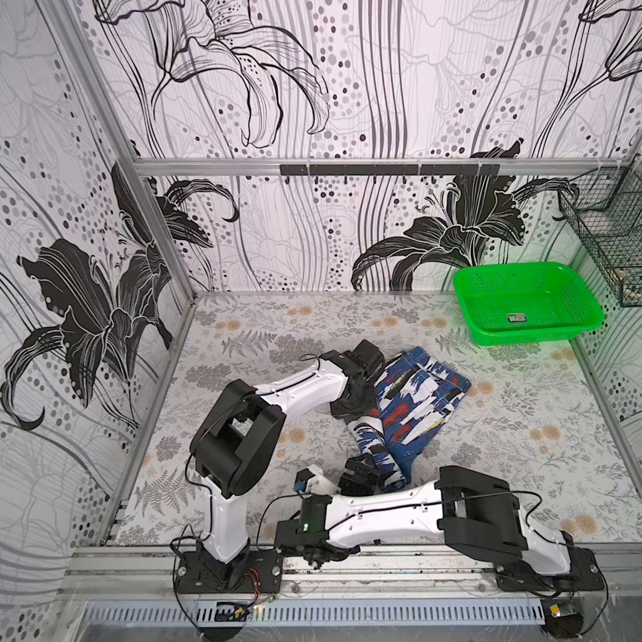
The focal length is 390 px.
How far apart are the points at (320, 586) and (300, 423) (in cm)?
34.6
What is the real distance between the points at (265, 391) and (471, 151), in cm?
76.0
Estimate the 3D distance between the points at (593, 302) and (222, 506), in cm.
107.9
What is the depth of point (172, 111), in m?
0.852
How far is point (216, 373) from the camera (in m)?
1.055
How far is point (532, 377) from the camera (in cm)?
104.3
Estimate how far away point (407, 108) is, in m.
0.859
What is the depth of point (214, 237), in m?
1.112
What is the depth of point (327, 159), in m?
0.946
